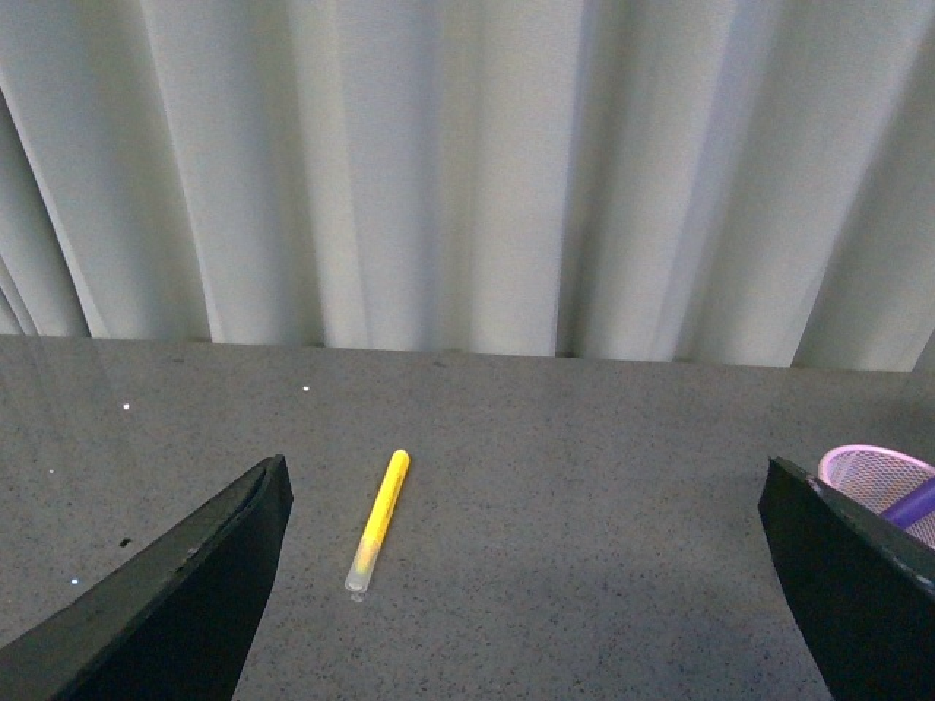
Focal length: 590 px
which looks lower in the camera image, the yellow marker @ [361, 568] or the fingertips the yellow marker @ [361, 568]
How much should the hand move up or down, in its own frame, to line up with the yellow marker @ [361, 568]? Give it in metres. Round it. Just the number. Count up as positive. -0.26
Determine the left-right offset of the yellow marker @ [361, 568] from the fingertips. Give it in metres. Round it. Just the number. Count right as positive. -0.08
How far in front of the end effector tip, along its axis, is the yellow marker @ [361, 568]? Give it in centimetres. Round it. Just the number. 20
